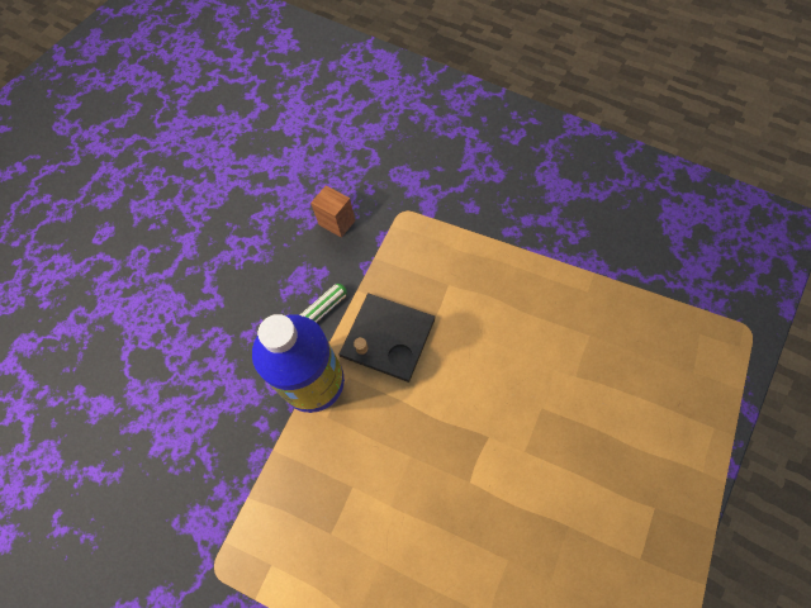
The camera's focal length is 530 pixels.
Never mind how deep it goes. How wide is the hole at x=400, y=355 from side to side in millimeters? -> 26
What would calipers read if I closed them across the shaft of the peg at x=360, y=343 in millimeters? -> 13
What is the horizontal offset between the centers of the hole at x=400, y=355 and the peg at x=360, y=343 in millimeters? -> 43
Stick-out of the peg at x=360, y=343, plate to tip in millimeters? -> 15
